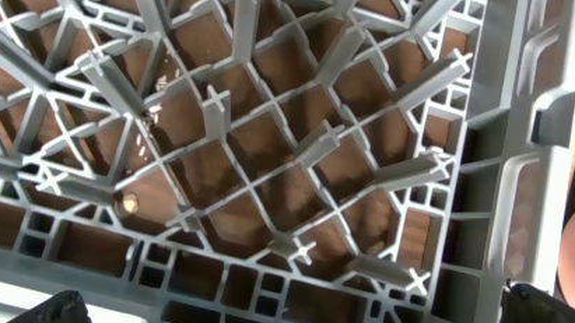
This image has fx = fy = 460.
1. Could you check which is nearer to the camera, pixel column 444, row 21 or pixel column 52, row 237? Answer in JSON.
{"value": "pixel column 52, row 237"}
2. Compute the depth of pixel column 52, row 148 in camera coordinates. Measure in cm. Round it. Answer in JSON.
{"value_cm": 26}
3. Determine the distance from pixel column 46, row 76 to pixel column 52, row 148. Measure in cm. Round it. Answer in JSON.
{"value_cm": 4}
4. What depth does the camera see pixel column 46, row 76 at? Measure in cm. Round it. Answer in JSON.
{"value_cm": 25}
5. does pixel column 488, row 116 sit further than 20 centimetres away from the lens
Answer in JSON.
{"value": true}
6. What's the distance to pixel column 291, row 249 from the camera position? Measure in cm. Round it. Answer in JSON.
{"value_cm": 26}
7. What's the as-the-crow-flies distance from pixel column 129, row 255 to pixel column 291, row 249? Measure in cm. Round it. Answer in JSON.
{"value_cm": 9}
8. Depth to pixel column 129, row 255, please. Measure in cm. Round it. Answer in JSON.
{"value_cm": 26}
